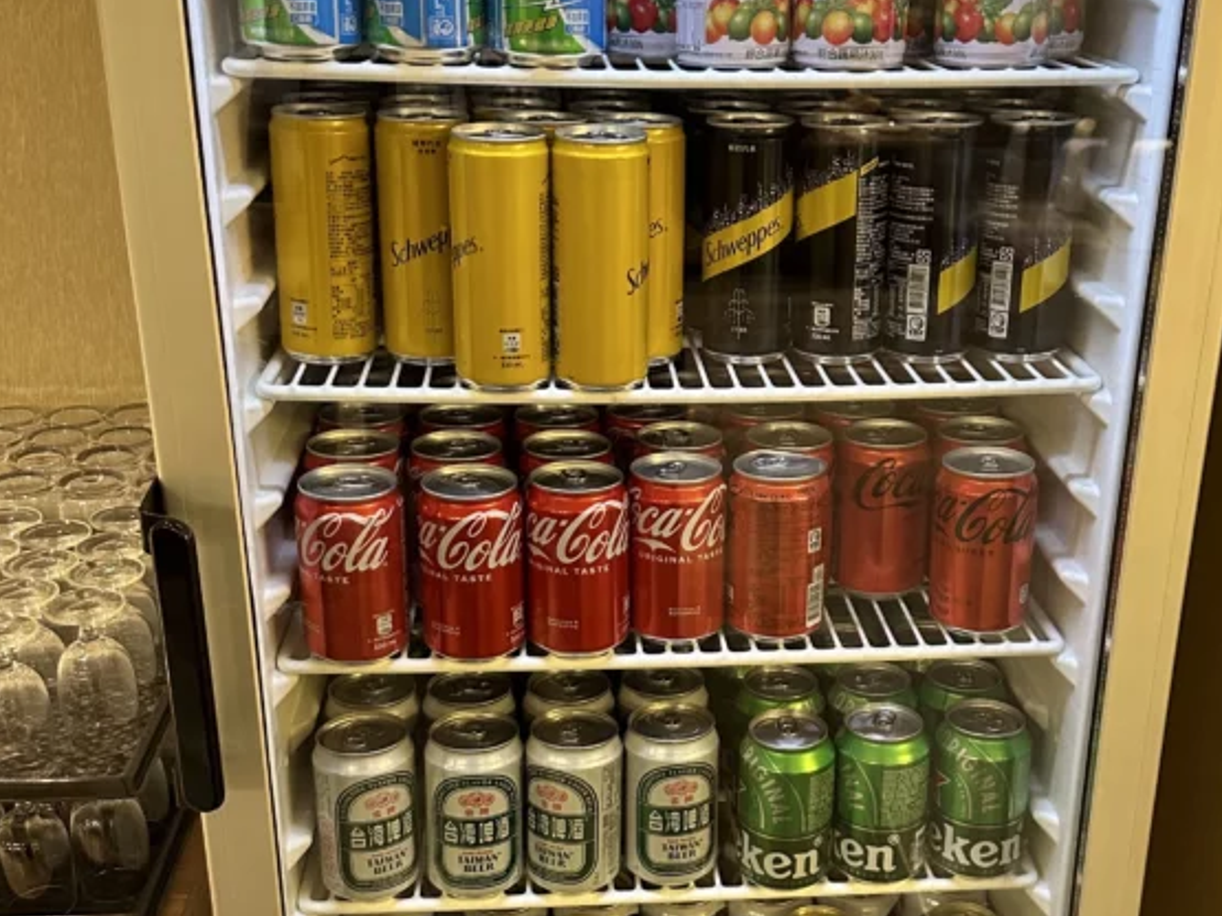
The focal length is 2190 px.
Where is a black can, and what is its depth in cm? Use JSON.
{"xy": [839, 236], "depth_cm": 128.8}
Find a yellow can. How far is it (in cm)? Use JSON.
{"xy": [602, 254], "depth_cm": 122.5}
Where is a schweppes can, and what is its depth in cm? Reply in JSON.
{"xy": [500, 256], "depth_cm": 122.1}
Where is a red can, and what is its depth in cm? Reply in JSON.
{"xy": [351, 562], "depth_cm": 126.3}
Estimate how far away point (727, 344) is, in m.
1.313
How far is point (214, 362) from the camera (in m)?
1.155
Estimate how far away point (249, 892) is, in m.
1.266
